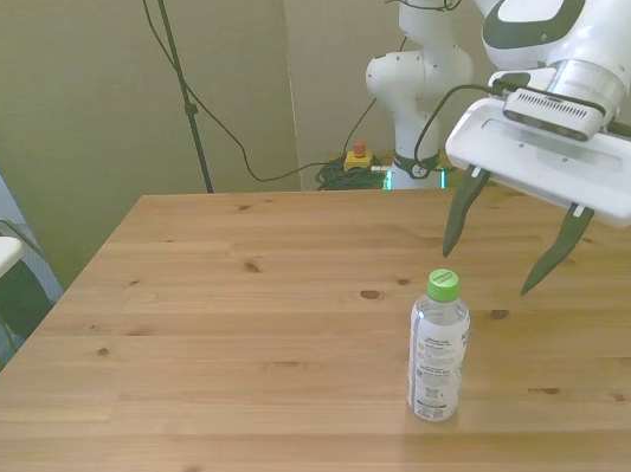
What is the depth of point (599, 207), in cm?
42.5
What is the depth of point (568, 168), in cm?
44.6
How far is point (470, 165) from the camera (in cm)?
49.8
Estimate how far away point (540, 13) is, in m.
0.48
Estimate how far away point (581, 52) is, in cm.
45.4
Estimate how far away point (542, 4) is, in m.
0.48
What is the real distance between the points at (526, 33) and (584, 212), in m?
0.20
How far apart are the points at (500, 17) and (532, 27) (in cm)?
4.5
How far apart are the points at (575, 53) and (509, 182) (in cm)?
14.0
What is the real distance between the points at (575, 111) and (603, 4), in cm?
11.7
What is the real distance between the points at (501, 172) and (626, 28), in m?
0.18
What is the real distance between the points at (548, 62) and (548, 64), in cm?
0.5
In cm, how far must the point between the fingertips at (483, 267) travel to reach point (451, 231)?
4.9
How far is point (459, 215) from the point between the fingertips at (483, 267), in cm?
5.9
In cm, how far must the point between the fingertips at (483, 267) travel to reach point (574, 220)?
9.6
